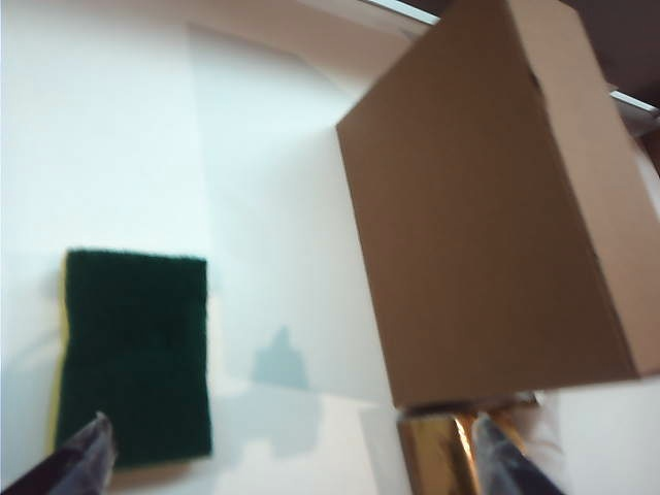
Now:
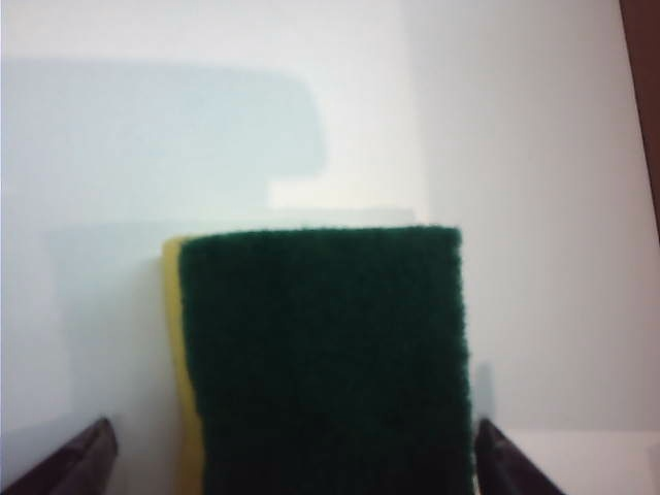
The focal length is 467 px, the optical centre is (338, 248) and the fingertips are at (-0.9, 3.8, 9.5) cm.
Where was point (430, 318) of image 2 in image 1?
[187, 296]
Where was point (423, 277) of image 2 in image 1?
[184, 277]
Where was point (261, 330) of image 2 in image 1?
[100, 290]
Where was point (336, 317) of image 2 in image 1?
[137, 288]
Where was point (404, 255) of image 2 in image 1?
[177, 269]
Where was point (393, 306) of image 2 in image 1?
[167, 288]
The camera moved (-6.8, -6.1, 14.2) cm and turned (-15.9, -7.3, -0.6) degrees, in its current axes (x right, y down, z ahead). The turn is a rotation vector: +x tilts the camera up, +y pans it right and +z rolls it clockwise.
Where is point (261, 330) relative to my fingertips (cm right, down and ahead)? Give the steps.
Match in image 1: (100, 290)
Lens distortion: small
Without the rotation = (100, 290) rotated by (15.9, 7.3, 0.6) degrees = (169, 158)
Shift in y = 158 - 330 = -172 px
Pixels from centre = 158 - 248 = -90 px
Depth = (focal length · move down - pixels from centre · move ahead) / shift = (467 · (-6.1) - (-90) · 14.2) / (-172) = (-2848.7 - (-1278)) / (-172) = -1570.7 / (-172) = 9.1 cm
Right of the camera = (x - centre x) · depth / focal length = (261 - 338) · 9.1 / 467 = -1.5 cm
Down from the camera = (y - centre y) · depth / focal length = (330 - 248) · 9.1 / 467 = 1.6 cm
From the fingertips = (right, down, depth) - fingertips = (-1.5, 1.6, 9.1) - (-0.9, 3.8, 9.5) = (-0.6, -2.2, -0.4) cm
Would closing now pinch that exact spot? no
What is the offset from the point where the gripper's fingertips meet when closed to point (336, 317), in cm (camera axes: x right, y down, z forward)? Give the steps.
Match in image 1: (137, 288)
Lens distortion: small
Without the rotation = (137, 288) rotated by (15.9, 7.3, 0.6) degrees = (202, 156)
Shift in y = 156 - 317 = -161 px
Pixels from centre = 156 - 248 = -92 px
Depth = (focal length · move down - pixels from centre · move ahead) / shift = (467 · (-6.1) - (-92) · 14.2) / (-161) = (-2848.7 - (-1306.4)) / (-161) = -1542.3 / (-161) = 9.6 cm
Right of the camera = (x - centre x) · depth / focal length = (336 - 338) · 9.6 / 467 = 0.0 cm
Down from the camera = (y - centre y) · depth / focal length = (317 - 248) · 9.6 / 467 = 1.4 cm
From the fingertips = (right, down, depth) - fingertips = (0.0, 1.4, 9.6) - (-0.9, 3.8, 9.5) = (0.9, -2.4, 0.1) cm
Would closing now pinch that exact spot? no
